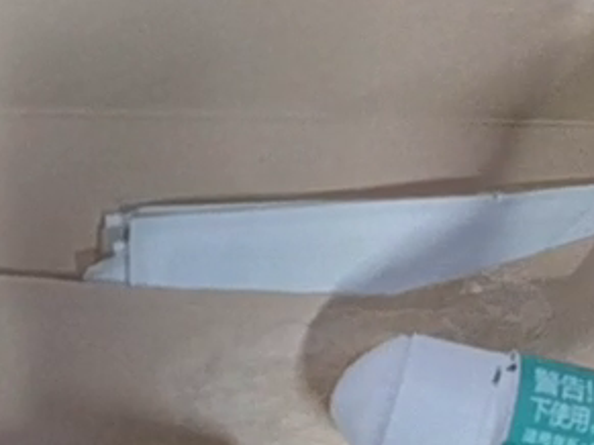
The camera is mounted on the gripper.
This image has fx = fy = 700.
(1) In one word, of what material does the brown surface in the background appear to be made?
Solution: Cardboard
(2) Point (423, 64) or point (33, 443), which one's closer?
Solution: Point (33, 443)
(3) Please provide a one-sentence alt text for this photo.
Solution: A white-ended container with a teal label is seen near a long, pale strip set against brown cardboard.
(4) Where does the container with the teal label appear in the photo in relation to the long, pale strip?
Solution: The container appears below the long, pale strip, towards the lower right of the photo.
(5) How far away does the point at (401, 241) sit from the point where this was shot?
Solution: 4.4in
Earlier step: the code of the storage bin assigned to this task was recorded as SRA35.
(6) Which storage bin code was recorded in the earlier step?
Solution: Bin code SRA35
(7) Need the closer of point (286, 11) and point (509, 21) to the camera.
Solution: Point (286, 11)
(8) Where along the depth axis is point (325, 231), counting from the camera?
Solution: 4.2in
